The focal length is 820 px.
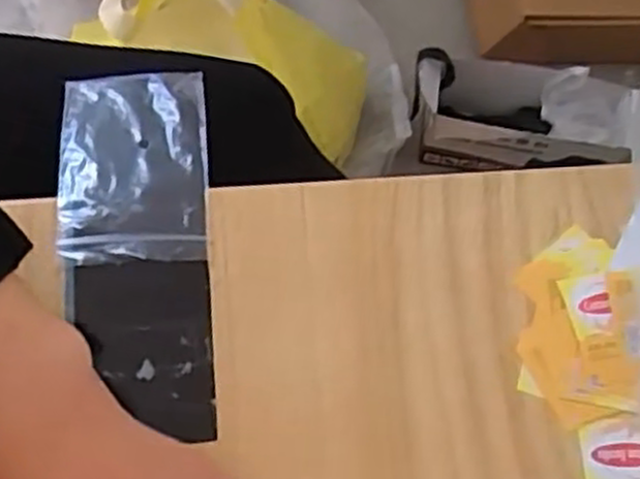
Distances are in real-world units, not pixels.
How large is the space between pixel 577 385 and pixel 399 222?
0.336 feet

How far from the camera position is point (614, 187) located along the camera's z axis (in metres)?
0.389

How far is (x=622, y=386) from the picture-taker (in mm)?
352

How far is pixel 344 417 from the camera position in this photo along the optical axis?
13.32 inches

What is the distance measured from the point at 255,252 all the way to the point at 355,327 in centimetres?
5.5

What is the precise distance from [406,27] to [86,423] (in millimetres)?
982

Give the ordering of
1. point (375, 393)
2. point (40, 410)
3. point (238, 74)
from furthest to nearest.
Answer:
point (238, 74), point (375, 393), point (40, 410)

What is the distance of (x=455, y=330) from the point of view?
1.176 ft

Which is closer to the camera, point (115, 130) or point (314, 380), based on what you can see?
point (314, 380)

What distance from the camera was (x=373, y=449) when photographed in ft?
1.095

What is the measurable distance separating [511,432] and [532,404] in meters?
0.015

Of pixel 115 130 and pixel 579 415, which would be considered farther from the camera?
pixel 115 130

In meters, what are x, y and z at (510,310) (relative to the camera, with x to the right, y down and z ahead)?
(0.083, 0.031, 0.364)

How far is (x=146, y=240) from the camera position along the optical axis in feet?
1.183

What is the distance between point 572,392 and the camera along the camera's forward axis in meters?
0.353

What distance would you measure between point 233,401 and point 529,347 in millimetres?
129

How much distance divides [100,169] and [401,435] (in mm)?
178

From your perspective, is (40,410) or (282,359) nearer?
(40,410)

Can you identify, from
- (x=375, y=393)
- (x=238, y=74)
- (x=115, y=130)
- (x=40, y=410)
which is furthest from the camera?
(x=238, y=74)

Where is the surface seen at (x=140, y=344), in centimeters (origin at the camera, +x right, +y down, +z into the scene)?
(-7.6, 4.4, 34.5)

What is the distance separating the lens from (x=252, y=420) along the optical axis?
13.24 inches

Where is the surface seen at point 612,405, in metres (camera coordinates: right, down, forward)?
(0.122, 0.069, 0.350)

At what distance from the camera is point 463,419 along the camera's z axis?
34.5 centimetres
